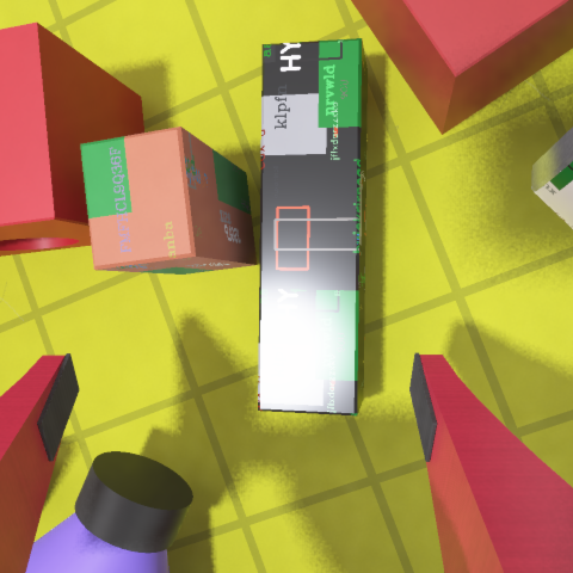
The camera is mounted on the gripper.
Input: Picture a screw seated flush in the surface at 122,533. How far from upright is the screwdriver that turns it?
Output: About 16°.
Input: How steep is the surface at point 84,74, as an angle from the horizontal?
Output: About 90°.
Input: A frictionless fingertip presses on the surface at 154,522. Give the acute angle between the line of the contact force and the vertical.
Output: About 43°.
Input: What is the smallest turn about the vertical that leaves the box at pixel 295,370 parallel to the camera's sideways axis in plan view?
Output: About 89°.
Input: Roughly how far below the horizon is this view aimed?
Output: About 80°.
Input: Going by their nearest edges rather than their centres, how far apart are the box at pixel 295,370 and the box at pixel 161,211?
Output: About 7 millimetres.
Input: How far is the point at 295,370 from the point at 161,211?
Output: About 58 millimetres.
